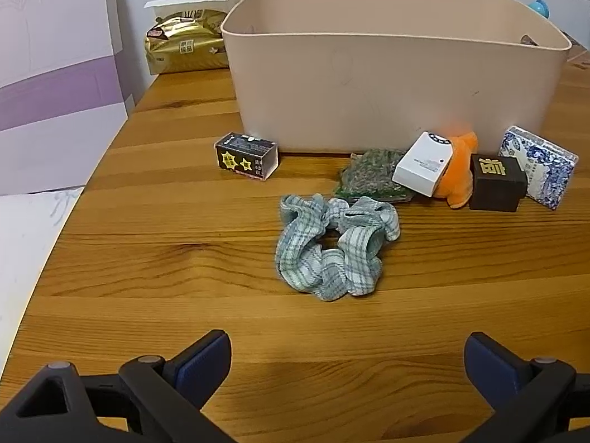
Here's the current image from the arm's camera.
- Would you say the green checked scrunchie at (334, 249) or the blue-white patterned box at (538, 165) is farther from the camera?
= blue-white patterned box
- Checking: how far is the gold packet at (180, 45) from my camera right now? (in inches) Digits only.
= 18.7
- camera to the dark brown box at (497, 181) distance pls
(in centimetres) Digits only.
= 28.8
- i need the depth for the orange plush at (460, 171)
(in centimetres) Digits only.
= 29.6
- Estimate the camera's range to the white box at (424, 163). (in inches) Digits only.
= 11.3
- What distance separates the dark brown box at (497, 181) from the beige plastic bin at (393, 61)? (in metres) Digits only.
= 0.114
